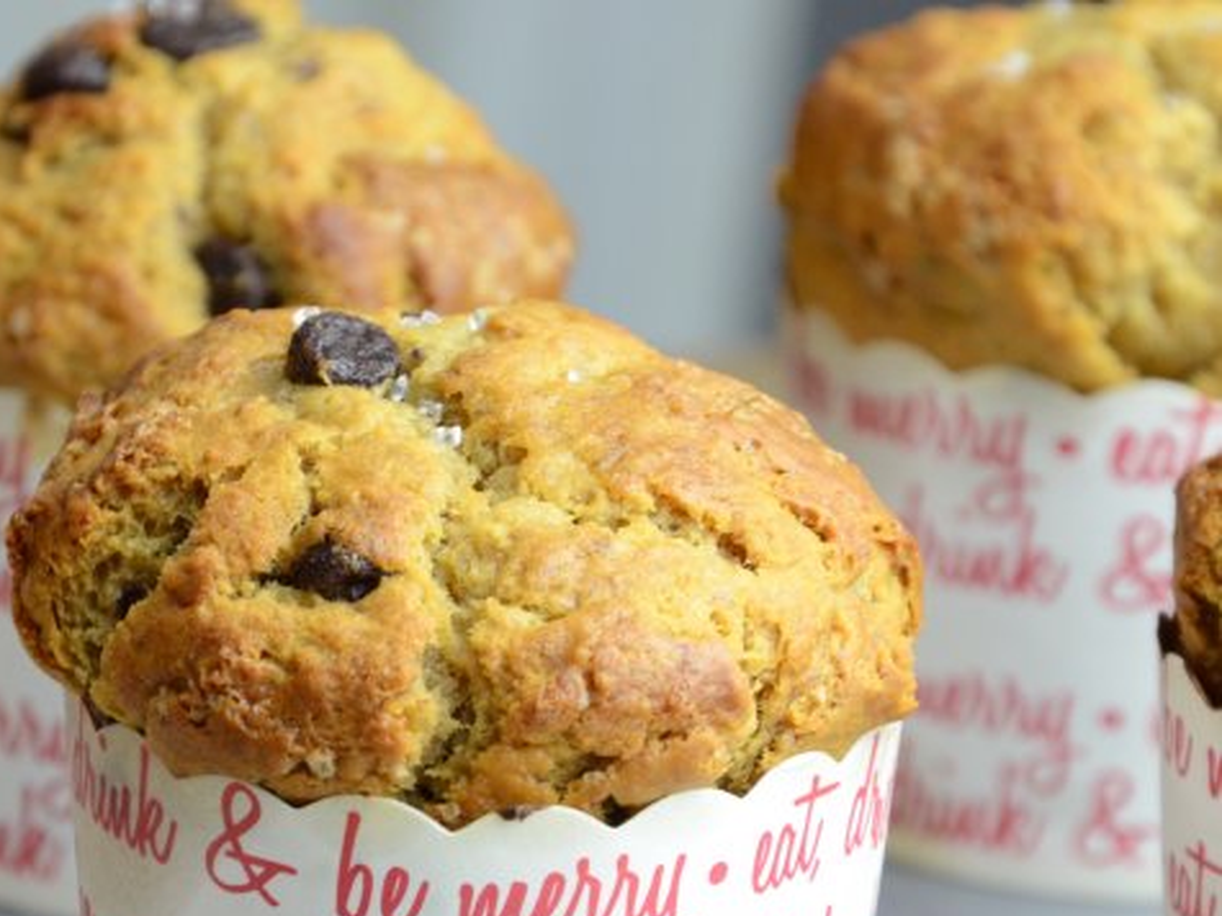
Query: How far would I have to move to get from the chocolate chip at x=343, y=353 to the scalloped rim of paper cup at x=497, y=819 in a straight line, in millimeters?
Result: They're about 45 millimeters apart.
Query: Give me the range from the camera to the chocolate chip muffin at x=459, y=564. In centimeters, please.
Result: It's 37.5 centimeters away.
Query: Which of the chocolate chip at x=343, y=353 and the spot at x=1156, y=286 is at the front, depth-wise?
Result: Should be the chocolate chip at x=343, y=353.
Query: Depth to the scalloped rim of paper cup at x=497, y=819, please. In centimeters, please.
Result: Roughly 36.8 centimeters from the viewpoint.
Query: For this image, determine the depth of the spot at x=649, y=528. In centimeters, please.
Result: Close to 37.7 centimeters.
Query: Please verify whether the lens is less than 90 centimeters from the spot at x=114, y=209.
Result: Yes.
